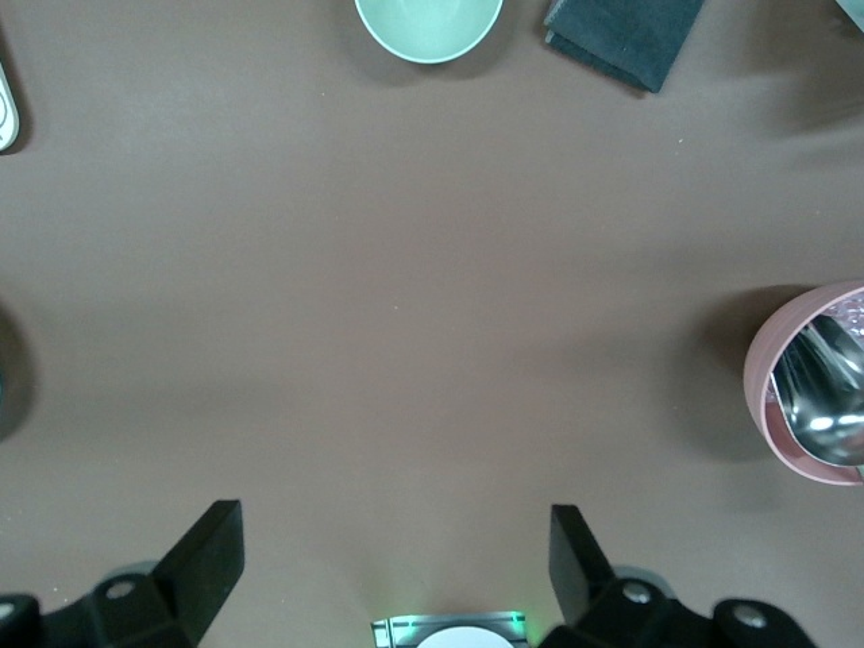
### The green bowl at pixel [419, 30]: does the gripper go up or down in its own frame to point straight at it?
up

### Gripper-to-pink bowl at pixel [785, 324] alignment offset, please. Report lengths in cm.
right 32.9 cm, then up 2.6 cm

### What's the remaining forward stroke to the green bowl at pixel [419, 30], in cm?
~32.0 cm

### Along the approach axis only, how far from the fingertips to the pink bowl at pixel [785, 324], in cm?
~30.6 cm

